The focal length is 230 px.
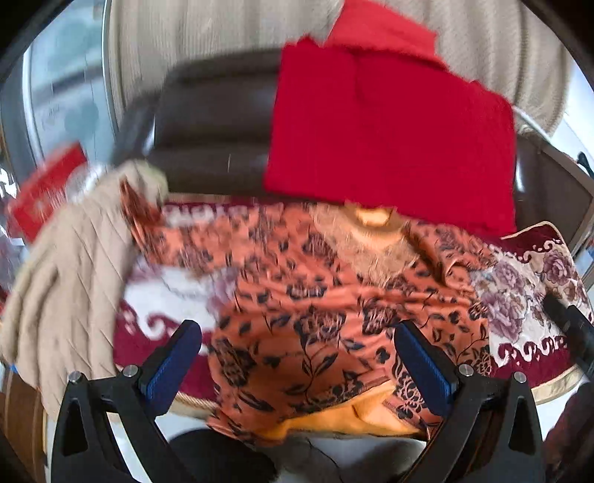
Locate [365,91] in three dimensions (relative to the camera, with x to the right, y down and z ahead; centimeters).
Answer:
(20.4, -47.9, 52.4)

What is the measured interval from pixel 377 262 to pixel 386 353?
0.183m

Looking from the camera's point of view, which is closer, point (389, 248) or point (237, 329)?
point (237, 329)

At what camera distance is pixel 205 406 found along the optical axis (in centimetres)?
25.8

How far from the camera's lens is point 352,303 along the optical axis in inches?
13.49

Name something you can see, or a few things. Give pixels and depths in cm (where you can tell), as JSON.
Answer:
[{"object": "folded red garment", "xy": [390, 141], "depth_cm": 54.9}, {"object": "beige quilted jacket", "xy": [71, 282]}]

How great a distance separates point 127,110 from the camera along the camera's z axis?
0.616m

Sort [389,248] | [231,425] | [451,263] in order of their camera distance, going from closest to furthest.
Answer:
[231,425] → [451,263] → [389,248]

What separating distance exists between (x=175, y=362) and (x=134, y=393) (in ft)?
0.094

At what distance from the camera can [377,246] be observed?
444 mm

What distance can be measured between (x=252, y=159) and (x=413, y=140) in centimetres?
46.1

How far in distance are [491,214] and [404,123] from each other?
0.418 metres

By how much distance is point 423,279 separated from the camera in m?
0.376

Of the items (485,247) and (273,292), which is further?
(485,247)

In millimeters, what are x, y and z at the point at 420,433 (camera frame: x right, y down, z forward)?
(170, 244, 207)

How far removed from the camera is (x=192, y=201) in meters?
0.547

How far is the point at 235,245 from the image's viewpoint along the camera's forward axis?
16.31 inches

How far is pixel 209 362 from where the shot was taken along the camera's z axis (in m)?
0.250
